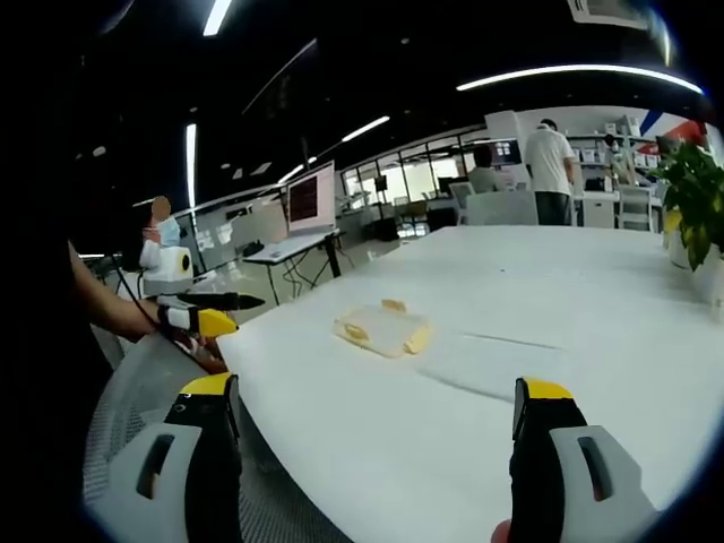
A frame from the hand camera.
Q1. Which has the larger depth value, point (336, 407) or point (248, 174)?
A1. point (248, 174)

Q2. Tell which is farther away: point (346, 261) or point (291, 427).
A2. point (346, 261)

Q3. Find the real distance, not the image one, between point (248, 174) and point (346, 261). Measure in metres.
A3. roughly 3.42 meters

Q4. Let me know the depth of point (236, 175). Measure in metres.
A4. roughly 4.81 meters

